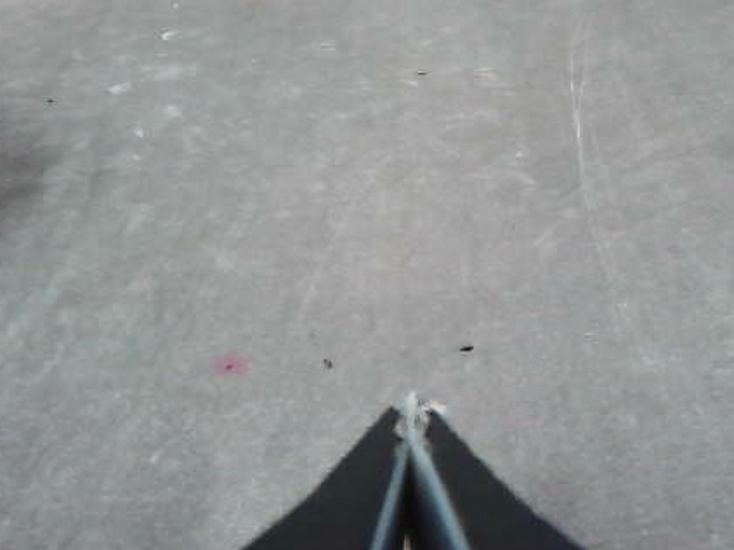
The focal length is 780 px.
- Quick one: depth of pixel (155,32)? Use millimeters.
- 558 millimeters.
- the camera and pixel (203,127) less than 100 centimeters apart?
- yes
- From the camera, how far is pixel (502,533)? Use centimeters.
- I'd estimate 8.6 centimeters.
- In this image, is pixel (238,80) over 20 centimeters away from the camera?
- yes
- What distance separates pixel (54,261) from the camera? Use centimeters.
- It's about 35.5 centimeters away.
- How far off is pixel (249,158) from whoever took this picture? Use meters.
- About 0.412 meters from the camera.
